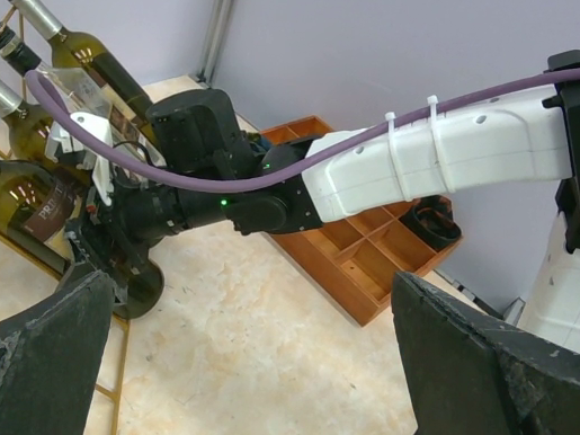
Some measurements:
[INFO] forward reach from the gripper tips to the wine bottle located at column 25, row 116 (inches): 12.4
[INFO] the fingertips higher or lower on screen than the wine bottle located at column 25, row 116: lower
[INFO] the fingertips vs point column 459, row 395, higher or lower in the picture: higher
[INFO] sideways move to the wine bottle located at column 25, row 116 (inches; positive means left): 9.0
